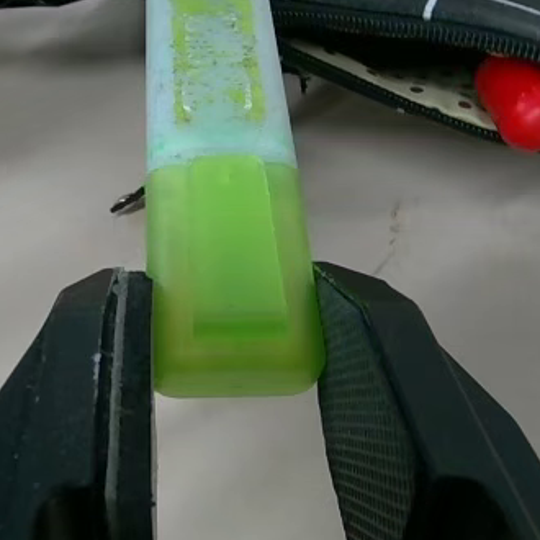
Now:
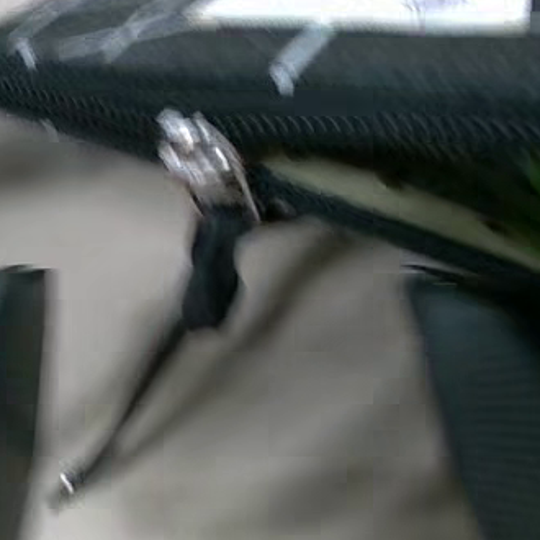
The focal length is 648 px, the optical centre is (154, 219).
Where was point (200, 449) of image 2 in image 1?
hidden
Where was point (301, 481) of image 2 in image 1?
hidden
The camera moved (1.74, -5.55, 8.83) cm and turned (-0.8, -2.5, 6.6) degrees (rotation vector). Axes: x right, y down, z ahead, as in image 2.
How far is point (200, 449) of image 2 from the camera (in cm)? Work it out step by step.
Same point in image 1: hidden, so can't triangulate
Depth by eye ≈ 13.0 cm
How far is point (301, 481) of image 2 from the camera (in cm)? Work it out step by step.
Same point in image 1: hidden, so can't triangulate
Depth by eye ≈ 11.9 cm
